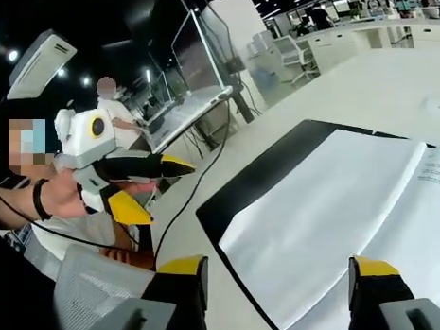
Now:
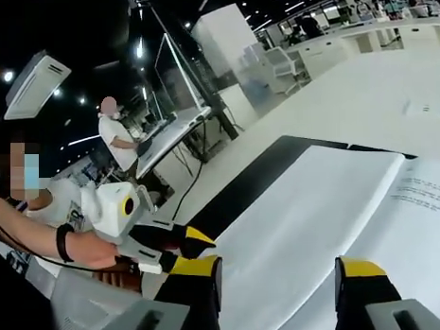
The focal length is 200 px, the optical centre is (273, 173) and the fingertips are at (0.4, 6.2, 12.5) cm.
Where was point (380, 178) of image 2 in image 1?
[405, 163]
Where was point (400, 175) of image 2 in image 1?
[423, 161]
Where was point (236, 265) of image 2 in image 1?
[263, 243]
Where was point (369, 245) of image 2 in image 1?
[397, 221]
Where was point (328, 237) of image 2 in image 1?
[358, 215]
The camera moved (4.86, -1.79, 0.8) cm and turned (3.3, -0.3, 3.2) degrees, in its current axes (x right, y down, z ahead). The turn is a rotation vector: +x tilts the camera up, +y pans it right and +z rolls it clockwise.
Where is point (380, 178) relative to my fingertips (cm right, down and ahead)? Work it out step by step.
In image 1: (405, 163)
Lens distortion: too large to triangulate
Depth ≈ 21.5 cm
Right of the camera ≈ 12.9 cm
Down from the camera ≈ 0.6 cm
Offset = (right, down, depth) - fingertips = (12.9, 0.6, 21.5) - (0.4, 6.2, 12.5) = (12.5, -5.6, 9.0) cm
Is that point where the fingertips would close? no
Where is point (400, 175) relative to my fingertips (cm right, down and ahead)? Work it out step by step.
In image 1: (423, 161)
Lens distortion: too large to triangulate
Depth ≈ 20.1 cm
Right of the camera ≈ 15.0 cm
Down from the camera ≈ 0.2 cm
Offset = (right, down, depth) - fingertips = (15.0, 0.2, 20.1) - (0.4, 6.2, 12.5) = (14.6, -6.0, 7.6) cm
Is that point where the fingertips would close? no
